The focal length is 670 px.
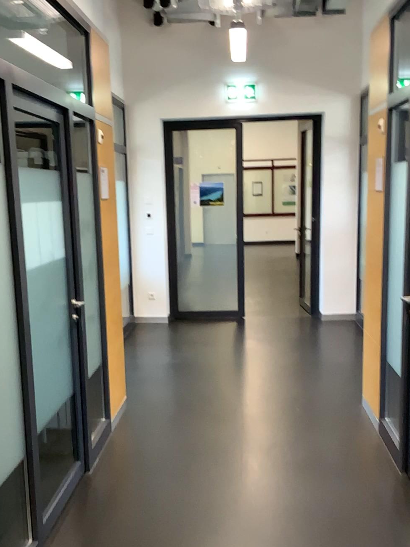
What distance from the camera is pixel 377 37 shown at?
4275 mm

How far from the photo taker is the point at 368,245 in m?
4.64

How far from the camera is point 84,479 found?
380 cm

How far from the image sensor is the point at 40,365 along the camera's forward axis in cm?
341

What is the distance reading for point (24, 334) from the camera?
283cm

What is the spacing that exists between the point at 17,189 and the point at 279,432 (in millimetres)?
2368

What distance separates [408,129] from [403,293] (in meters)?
0.87

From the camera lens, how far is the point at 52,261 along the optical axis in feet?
11.7

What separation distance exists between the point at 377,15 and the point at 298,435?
8.81 ft

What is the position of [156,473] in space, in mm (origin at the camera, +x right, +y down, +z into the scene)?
(-280, 1160, 3852)

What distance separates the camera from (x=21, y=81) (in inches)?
116

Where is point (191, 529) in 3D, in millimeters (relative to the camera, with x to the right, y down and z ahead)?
(-65, 1236, 3184)

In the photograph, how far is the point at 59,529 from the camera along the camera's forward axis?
3.21 metres

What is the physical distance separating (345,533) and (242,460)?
38.9 inches

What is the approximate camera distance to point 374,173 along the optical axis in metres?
4.41

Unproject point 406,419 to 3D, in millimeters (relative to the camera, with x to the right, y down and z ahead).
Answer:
(1118, 812, 3717)
